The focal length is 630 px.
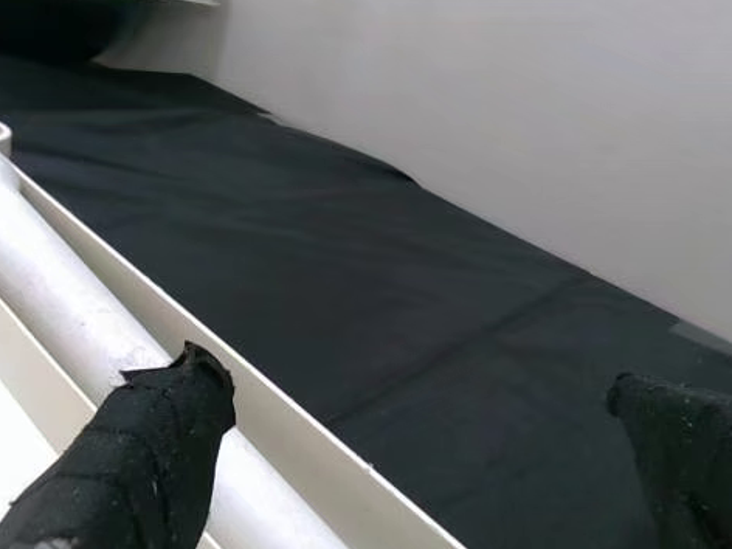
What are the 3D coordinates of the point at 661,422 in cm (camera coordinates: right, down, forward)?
(4.2, 2.1, 8.7)

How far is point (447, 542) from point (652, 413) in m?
0.109

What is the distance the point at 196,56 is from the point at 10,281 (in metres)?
0.676

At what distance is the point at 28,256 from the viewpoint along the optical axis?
0.269 metres

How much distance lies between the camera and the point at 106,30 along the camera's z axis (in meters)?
0.797

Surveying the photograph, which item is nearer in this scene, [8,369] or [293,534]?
[293,534]

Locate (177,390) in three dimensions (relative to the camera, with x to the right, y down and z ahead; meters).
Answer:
(-0.025, 0.016, 0.084)

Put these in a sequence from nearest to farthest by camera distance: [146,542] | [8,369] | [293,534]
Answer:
[146,542] → [293,534] → [8,369]

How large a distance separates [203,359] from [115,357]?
0.158m

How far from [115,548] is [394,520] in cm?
13.6

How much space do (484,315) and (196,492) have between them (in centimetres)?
35.7

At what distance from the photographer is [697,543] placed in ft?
0.249

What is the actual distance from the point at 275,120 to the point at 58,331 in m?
0.609

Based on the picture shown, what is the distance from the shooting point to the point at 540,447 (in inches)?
11.91

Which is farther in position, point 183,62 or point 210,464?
point 183,62

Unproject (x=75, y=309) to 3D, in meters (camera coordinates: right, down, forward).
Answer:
(-0.115, 0.014, 0.253)

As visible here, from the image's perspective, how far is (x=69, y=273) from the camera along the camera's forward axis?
266mm

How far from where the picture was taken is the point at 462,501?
25.6 centimetres

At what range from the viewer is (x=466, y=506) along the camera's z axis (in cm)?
25.3

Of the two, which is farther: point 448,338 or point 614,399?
point 448,338

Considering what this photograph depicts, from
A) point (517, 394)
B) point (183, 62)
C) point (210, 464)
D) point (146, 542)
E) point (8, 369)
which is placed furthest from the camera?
point (183, 62)

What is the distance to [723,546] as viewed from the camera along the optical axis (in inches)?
2.78

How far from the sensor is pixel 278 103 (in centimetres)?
82.2
